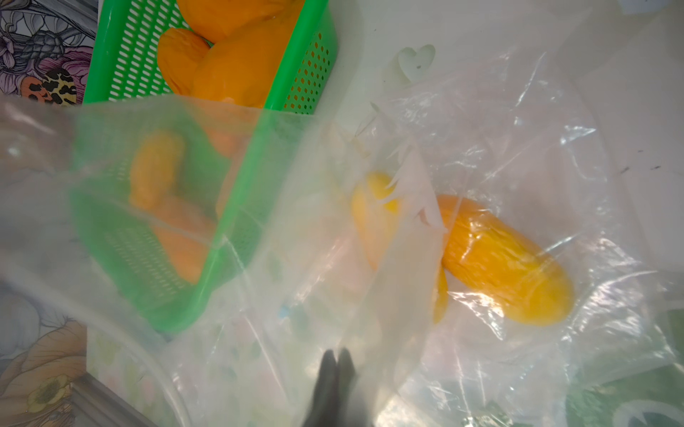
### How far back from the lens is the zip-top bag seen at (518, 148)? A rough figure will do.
Roughly 0.20m

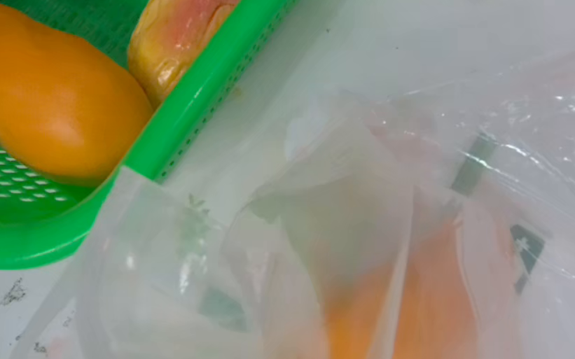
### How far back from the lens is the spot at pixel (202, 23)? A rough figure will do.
Roughly 0.26m

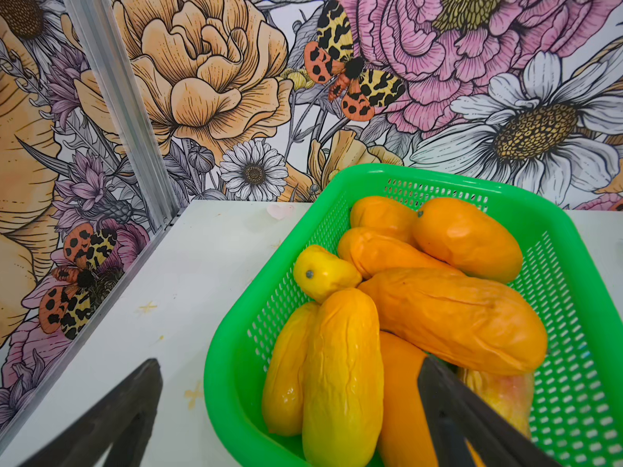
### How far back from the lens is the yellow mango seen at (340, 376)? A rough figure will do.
Roughly 0.18m

